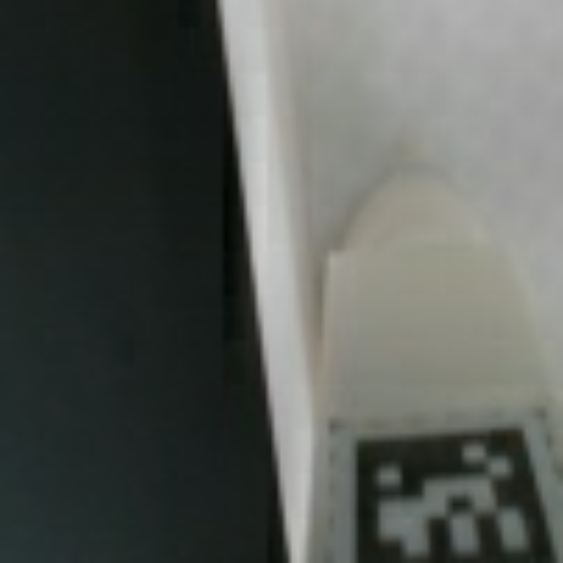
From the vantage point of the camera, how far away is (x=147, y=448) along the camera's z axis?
0.184 metres

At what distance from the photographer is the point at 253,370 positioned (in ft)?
0.590

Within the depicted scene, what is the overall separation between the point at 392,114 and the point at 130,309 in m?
0.057

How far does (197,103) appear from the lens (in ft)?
0.564

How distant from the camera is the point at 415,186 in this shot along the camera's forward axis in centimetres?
15.5

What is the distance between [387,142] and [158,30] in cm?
4.5

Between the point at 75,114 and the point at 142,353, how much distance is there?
0.029 metres

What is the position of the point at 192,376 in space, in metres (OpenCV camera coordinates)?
(-0.018, 0.011, 0.181)

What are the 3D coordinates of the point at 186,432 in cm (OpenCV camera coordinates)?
(-1.9, 1.7, 18.3)

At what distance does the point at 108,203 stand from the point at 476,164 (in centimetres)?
7.1

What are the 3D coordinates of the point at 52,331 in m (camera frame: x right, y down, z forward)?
(-0.044, 0.006, 0.181)

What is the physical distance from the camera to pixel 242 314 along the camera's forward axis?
0.178 metres

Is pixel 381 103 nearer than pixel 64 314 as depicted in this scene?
Yes

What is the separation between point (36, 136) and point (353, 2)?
2.43 inches

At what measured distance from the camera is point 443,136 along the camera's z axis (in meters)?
0.164

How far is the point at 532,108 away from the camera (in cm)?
16.5

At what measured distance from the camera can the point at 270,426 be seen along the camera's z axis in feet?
0.596

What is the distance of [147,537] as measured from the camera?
187 mm
